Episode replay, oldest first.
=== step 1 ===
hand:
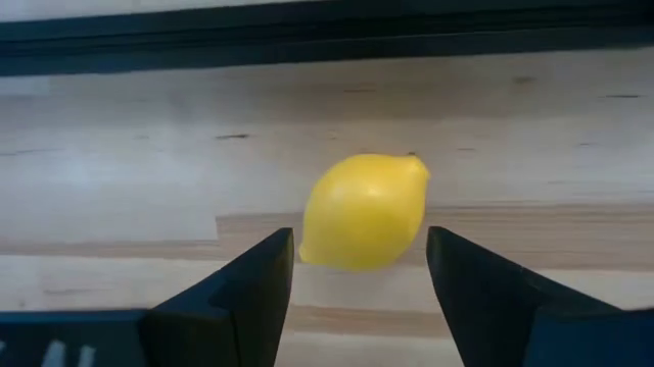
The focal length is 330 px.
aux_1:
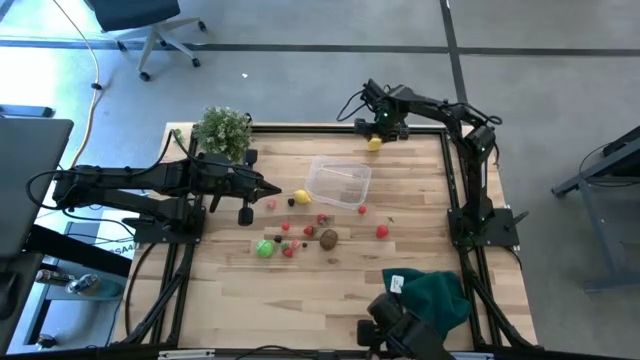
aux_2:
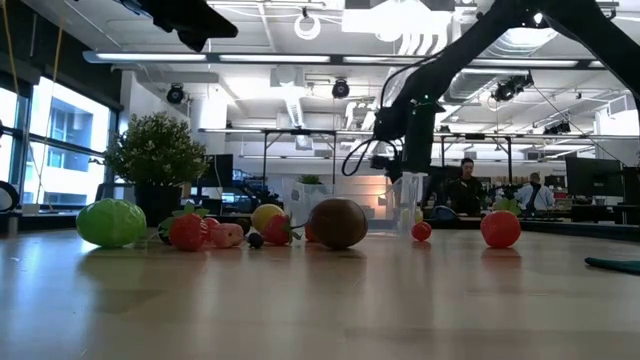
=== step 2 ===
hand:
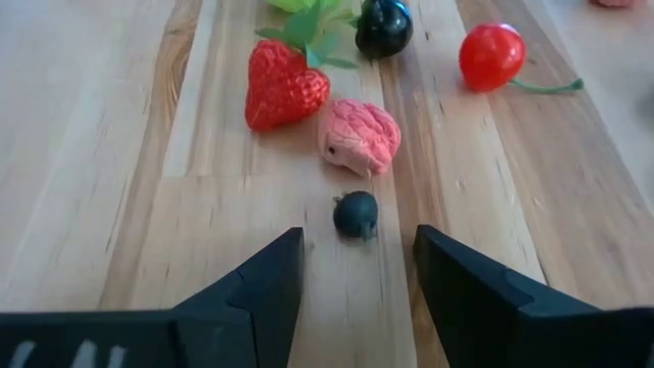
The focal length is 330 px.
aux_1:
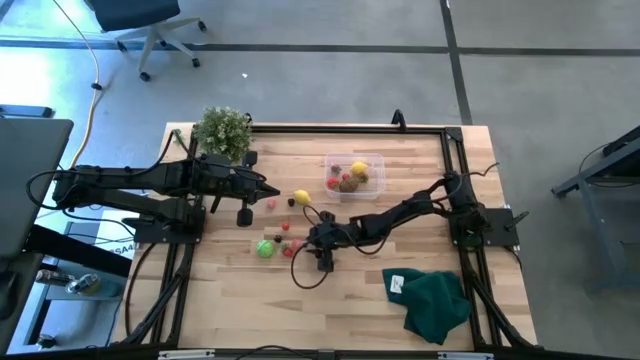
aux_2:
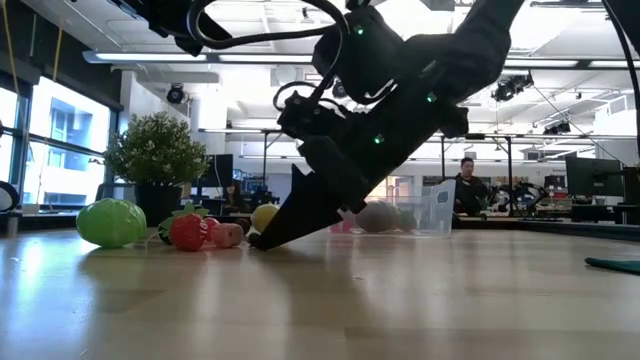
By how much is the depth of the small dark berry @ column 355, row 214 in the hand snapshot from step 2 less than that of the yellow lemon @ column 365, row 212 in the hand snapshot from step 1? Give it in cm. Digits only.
2.8
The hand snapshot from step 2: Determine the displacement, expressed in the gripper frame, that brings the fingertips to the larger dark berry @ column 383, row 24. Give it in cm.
right 1.0, up 6.9, forward 5.5
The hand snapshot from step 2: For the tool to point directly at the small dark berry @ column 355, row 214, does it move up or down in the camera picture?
up
